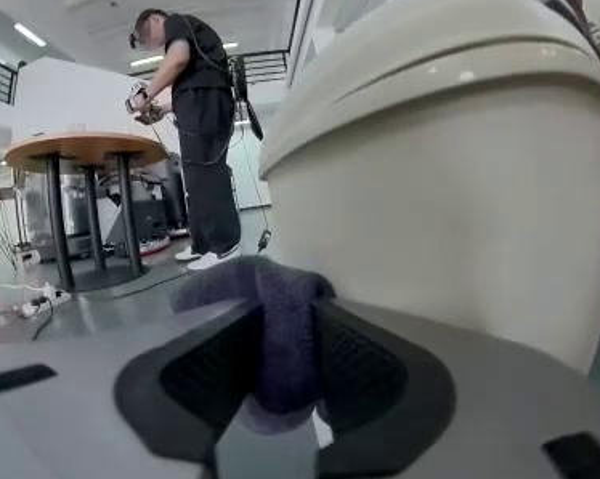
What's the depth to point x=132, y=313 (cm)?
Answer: 77
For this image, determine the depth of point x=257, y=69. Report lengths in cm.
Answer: 452
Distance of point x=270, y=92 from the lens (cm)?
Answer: 439
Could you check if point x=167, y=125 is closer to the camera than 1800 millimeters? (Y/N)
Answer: N.
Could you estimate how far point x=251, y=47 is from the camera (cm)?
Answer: 600
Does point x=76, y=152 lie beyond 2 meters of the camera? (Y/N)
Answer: N.
